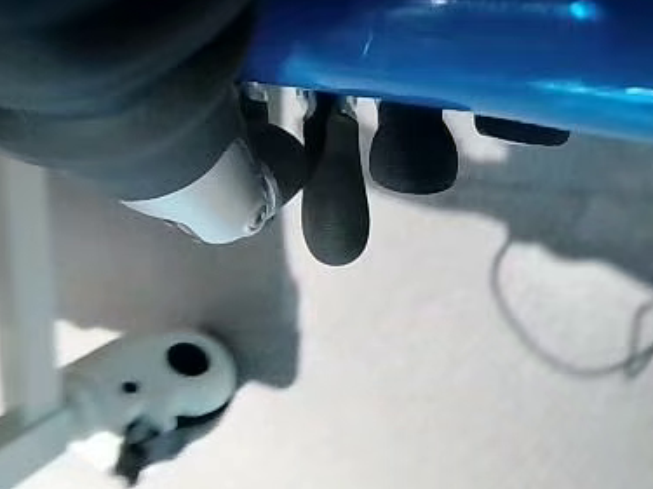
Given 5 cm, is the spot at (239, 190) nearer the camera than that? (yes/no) no
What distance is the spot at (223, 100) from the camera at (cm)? 7.8 cm
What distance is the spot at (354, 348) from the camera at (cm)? 51.1 cm
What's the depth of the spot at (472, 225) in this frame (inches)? 17.5 in
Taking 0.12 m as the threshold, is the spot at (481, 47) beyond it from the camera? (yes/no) no
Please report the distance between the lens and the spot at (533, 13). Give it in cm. 7.7 cm
